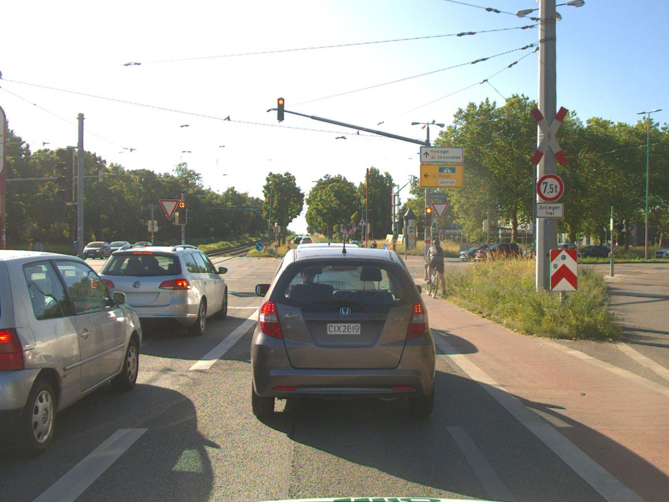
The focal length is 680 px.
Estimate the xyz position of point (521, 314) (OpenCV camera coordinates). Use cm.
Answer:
(367, 119, 1317)

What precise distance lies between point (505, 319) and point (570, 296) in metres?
2.26

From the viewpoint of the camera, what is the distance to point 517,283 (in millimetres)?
16147

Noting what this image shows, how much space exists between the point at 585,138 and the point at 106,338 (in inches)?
3156

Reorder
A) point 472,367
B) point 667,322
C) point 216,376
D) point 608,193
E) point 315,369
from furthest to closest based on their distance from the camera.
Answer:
point 608,193
point 667,322
point 472,367
point 216,376
point 315,369

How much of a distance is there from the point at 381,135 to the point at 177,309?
1965cm

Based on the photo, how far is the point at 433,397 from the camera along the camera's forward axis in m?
5.87

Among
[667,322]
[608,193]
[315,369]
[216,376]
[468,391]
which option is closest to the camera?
[315,369]

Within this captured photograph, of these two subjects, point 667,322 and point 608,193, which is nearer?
point 667,322

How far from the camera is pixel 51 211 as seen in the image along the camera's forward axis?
77.5 m

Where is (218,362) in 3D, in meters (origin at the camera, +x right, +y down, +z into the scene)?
(-1.52, 1.39, 8.94)

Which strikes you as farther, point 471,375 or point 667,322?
point 667,322

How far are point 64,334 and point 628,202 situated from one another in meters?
80.4

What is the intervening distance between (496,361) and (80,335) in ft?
18.9

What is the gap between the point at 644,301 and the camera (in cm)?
1958

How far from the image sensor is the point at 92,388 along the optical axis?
19.5 ft

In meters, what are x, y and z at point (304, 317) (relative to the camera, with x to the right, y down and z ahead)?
(-0.25, 0.54, 5.72)

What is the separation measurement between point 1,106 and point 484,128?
68.2m

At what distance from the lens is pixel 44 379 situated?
5.11 metres

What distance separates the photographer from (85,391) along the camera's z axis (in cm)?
578

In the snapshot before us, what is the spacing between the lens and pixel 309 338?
18.8 feet

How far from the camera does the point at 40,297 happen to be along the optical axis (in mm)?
5344

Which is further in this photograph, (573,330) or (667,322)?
(667,322)
